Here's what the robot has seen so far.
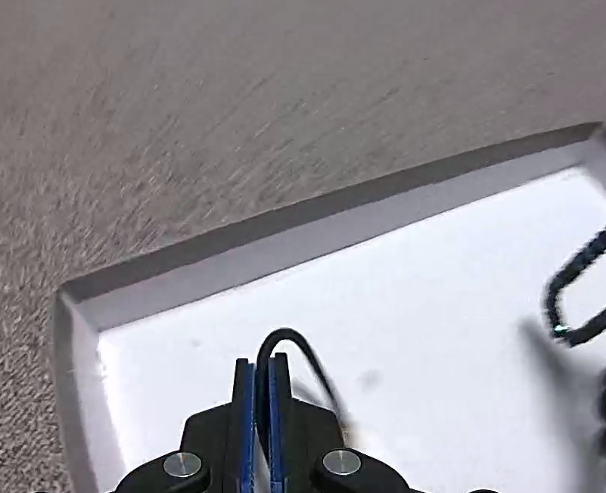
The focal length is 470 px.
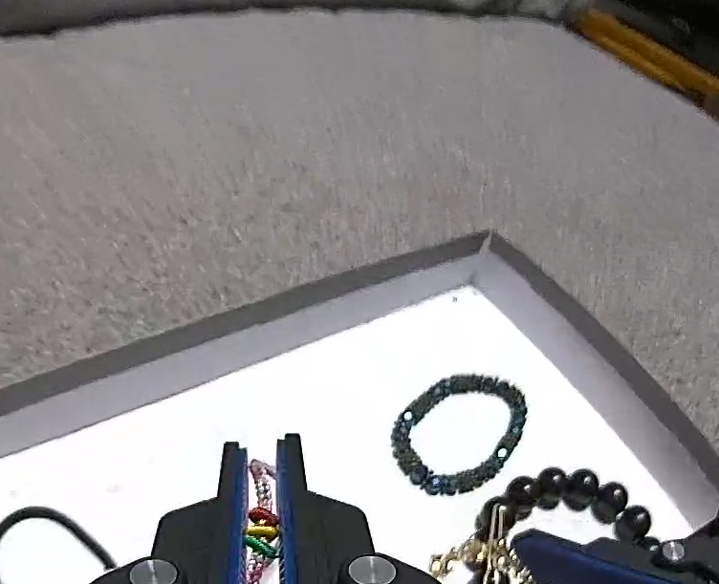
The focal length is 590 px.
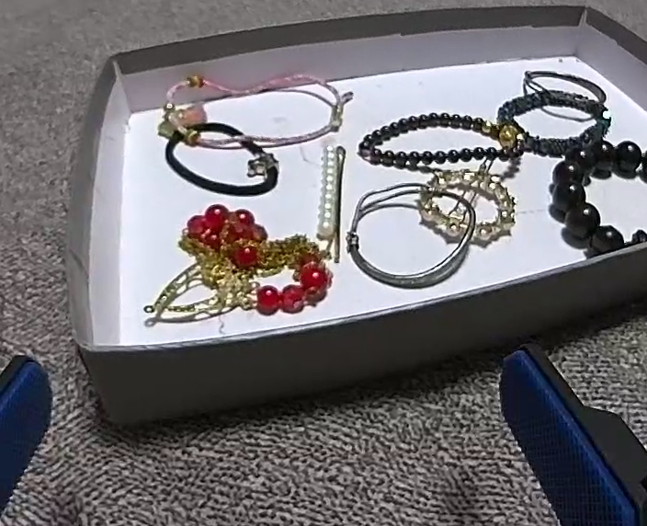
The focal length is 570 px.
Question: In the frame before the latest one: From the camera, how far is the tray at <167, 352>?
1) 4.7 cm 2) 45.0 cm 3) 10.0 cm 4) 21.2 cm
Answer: 4)

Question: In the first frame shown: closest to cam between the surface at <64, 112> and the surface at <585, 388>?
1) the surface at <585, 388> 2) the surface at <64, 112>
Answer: 1)

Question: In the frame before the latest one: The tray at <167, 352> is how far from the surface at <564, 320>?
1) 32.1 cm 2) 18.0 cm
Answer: 2)

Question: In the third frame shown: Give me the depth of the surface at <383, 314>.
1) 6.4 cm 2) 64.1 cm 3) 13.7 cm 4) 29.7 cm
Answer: 3)

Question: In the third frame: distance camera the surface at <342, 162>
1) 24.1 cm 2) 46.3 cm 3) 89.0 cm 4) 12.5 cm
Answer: 1)

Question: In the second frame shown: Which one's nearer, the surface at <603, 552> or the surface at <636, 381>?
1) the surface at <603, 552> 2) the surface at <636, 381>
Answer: 1)

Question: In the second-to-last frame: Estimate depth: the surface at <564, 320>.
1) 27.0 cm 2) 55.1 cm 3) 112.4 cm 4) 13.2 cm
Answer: 1)

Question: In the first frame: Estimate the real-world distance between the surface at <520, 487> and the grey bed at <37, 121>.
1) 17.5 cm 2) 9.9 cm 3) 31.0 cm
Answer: 3)

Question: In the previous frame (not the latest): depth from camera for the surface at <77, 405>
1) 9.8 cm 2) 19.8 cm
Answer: 2)

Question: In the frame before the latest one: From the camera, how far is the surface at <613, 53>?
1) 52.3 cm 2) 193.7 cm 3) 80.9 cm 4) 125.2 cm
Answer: 4)

